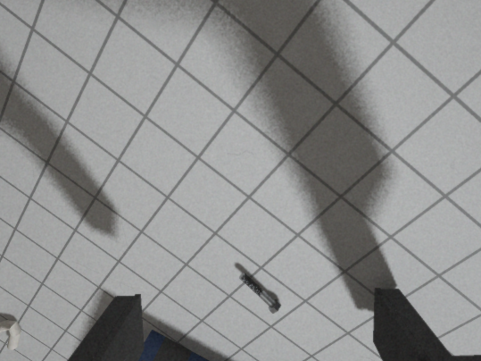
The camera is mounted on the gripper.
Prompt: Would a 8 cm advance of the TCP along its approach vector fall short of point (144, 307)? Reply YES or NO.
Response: NO.

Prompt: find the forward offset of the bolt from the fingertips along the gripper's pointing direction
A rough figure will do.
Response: Approx. 1 cm.

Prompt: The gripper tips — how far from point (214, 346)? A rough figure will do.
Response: Approx. 5 cm.

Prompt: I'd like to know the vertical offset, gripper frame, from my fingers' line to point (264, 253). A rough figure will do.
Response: 2 cm up.

